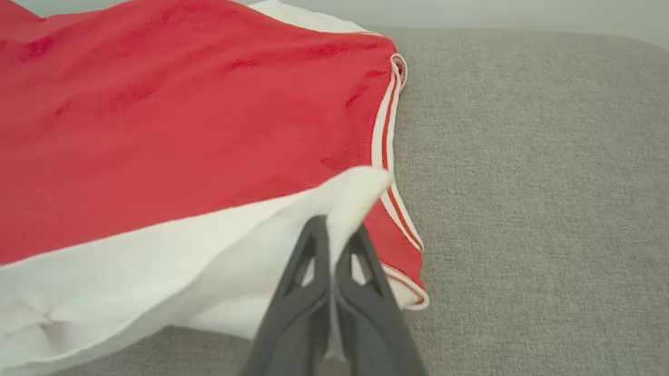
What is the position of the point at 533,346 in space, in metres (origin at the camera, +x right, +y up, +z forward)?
(0.102, -0.081, 0.219)

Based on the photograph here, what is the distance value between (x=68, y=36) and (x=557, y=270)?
1.296ft

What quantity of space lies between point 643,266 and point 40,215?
1.163 feet

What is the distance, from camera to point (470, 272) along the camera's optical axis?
0.243 meters

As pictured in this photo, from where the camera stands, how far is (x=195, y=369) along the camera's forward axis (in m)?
0.214

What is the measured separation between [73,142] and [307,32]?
193mm

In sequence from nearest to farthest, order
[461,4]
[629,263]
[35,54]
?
[629,263]
[35,54]
[461,4]

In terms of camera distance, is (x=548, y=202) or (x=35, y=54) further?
(x=35, y=54)

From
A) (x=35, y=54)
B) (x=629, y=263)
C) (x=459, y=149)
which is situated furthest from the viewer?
(x=35, y=54)

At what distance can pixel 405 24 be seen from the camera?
54.5 cm

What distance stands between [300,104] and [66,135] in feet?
0.522

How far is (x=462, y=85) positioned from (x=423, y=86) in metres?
0.031

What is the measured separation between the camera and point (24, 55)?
357 millimetres

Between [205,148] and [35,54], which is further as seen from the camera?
[35,54]

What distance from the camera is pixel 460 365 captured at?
21.4cm

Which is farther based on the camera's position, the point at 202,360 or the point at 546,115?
the point at 546,115

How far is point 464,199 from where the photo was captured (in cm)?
27.3

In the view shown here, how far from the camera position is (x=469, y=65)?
1.187ft

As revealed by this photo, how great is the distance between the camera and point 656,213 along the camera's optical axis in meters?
0.271

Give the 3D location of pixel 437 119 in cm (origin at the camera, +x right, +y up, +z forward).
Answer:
(7.3, 4.9, 31.7)

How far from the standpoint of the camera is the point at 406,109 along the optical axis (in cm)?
32.4

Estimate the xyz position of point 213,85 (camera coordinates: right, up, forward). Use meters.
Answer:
(-0.088, 0.074, 0.334)

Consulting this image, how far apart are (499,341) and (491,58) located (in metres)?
0.241
